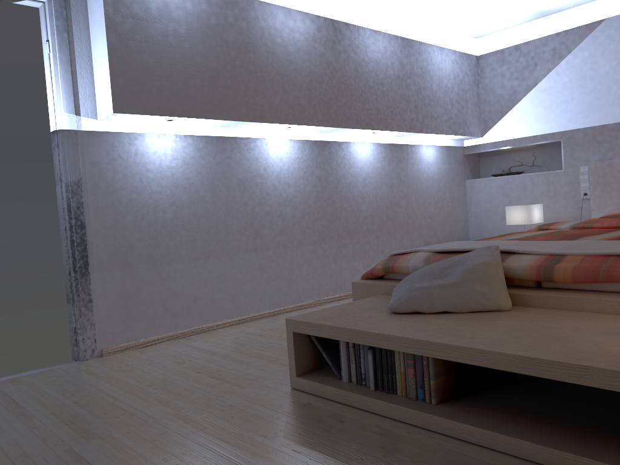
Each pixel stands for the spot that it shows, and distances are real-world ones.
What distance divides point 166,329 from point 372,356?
178 cm

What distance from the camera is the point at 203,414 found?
2.09 m

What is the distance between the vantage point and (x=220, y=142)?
3686 millimetres

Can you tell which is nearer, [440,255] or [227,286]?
[440,255]

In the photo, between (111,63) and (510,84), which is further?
(510,84)

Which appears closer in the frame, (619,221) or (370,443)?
(370,443)

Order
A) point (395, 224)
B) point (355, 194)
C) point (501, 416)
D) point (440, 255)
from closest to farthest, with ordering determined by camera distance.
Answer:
point (501, 416) < point (440, 255) < point (355, 194) < point (395, 224)

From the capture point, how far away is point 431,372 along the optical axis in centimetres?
185

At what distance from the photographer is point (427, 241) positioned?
207 inches

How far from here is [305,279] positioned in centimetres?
418

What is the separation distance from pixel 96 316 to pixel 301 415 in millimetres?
1641

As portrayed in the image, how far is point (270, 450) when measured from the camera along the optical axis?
1.72 meters

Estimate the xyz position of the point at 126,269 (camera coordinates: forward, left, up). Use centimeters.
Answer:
(322, 110, -22)

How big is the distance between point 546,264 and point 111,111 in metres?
2.35

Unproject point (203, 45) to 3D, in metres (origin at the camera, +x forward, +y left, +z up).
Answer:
(3.35, 0.67, 1.17)

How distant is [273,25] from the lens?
3.73 m

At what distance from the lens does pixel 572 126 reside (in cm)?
488

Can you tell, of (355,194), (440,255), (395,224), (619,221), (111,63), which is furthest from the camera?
(395,224)

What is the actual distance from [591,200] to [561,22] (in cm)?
164

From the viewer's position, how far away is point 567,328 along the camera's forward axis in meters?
1.78

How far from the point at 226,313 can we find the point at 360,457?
7.18 feet

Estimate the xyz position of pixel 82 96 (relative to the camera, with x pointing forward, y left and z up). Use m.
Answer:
(3.07, 1.30, 0.78)

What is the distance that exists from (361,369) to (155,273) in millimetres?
1722
